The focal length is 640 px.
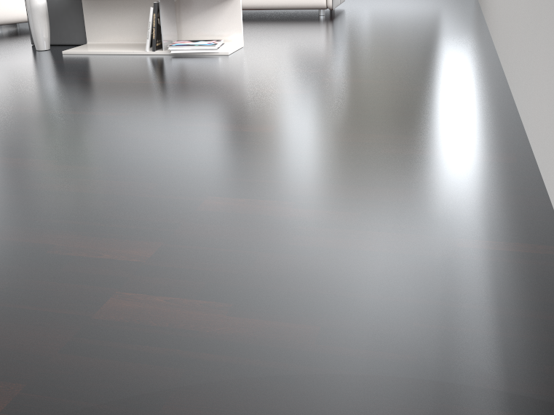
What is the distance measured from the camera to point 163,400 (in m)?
0.85

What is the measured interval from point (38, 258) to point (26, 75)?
202 centimetres

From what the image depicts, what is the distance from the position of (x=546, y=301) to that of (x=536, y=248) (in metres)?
0.19

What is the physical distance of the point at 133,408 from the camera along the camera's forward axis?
0.84m

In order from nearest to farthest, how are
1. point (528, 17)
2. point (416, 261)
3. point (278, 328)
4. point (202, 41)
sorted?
point (278, 328)
point (416, 261)
point (528, 17)
point (202, 41)

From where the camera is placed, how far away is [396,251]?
1203 mm

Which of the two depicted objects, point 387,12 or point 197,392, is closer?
point 197,392

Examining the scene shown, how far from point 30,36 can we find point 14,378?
3470 mm

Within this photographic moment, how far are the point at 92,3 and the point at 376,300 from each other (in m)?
3.23

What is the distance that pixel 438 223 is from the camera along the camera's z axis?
1.31m

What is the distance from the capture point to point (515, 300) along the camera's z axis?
40.5 inches

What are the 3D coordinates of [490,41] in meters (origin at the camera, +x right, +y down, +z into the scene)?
(1.21, -0.94, 3.53)

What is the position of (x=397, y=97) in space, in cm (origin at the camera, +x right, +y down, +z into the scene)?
(45, -41, 234)

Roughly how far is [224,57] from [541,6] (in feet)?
6.40

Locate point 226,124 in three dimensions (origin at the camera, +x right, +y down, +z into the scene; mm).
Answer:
(-163, -269, 2068)

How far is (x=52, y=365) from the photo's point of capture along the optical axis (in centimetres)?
93

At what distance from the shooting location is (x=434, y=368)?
0.88 m

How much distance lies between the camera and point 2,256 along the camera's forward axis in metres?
1.25

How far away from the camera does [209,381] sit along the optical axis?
34.7 inches

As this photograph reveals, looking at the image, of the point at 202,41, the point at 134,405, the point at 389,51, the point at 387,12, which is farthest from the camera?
the point at 387,12

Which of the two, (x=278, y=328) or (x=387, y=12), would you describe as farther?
(x=387, y=12)

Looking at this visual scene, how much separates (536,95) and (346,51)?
1768 millimetres

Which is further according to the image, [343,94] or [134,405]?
[343,94]
